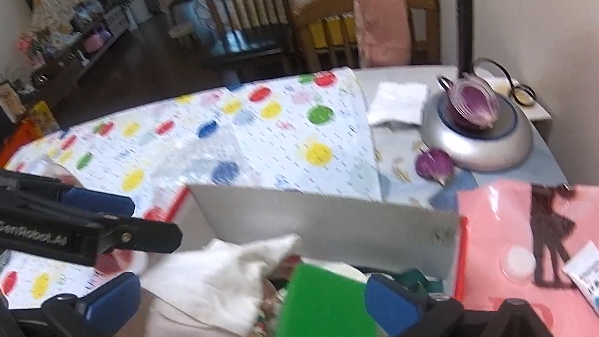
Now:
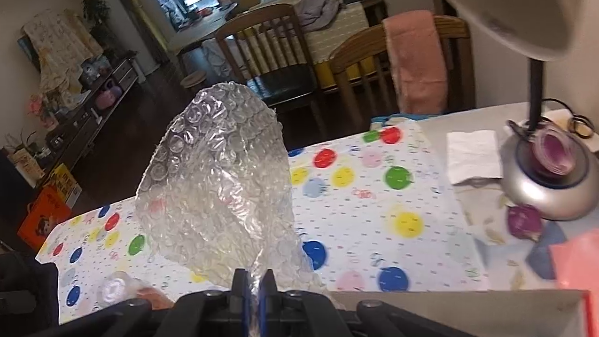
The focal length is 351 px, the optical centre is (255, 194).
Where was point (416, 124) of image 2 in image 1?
[352, 73]
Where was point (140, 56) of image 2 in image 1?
[134, 4]
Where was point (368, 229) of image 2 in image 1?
[280, 155]
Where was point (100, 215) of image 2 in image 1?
[60, 137]
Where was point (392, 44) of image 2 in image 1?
[360, 7]
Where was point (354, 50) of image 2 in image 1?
[320, 8]
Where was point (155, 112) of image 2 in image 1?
[140, 58]
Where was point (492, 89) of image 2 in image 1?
[454, 62]
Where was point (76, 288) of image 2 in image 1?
hidden
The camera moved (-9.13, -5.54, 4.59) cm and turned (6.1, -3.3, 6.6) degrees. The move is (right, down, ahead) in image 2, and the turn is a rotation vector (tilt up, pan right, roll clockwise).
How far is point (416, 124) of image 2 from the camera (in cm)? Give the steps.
In image 1: (352, 73)
Lens distortion: too large to triangulate
Depth ≈ 55.0 cm
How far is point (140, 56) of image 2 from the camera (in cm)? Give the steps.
In image 1: (134, 4)
Lens distortion: too large to triangulate
Depth ≈ 439.3 cm
